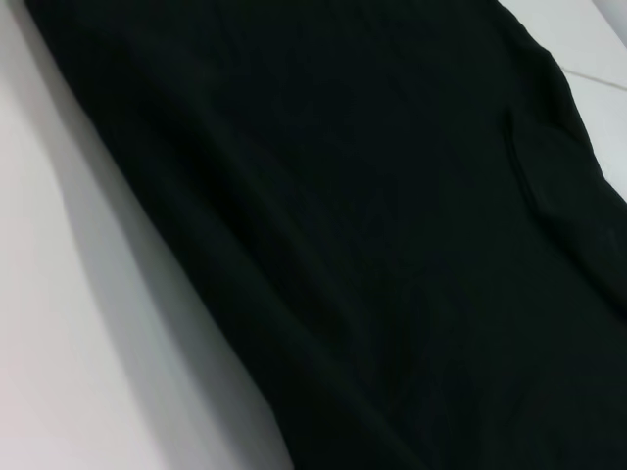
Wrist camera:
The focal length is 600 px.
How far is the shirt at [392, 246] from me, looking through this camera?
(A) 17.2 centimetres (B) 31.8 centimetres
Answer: B
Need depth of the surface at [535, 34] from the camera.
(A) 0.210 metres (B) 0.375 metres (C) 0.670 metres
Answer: C
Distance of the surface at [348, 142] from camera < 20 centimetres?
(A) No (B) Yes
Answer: A
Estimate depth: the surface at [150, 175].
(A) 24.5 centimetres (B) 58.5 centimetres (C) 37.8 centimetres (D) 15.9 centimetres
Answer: A
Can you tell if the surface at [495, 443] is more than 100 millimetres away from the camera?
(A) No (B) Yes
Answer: B
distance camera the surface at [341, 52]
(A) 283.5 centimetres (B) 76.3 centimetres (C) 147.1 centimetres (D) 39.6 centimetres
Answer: D
